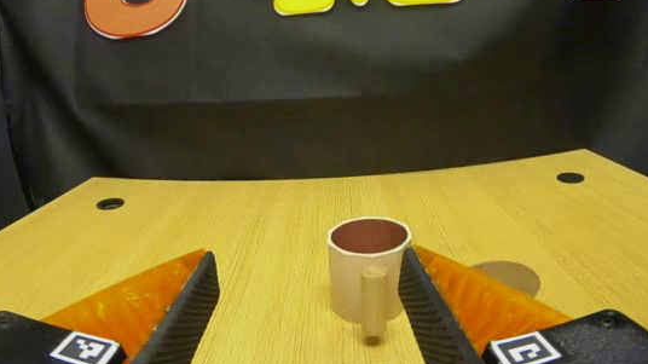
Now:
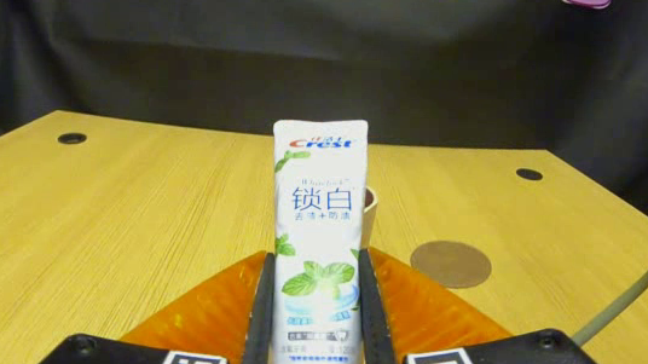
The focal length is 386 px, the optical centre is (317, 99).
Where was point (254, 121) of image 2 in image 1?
[287, 167]
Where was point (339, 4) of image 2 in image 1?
[351, 38]
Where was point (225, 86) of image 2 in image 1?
[254, 134]
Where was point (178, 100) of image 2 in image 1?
[210, 153]
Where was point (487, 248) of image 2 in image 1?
[534, 262]
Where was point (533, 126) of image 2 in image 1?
[567, 128]
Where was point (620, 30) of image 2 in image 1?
[636, 14]
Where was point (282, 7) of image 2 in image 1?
[296, 51]
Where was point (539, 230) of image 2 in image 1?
[587, 235]
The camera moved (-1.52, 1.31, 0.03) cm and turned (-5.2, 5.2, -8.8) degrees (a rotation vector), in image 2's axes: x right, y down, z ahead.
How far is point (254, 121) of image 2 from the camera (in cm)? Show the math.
Same point in image 1: (287, 167)
Lens distortion: too large to triangulate
Estimated depth ≈ 70.2 cm
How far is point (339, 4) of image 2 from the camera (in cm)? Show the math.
Same point in image 1: (351, 38)
Lens distortion: too large to triangulate
Estimated depth ≈ 65.9 cm
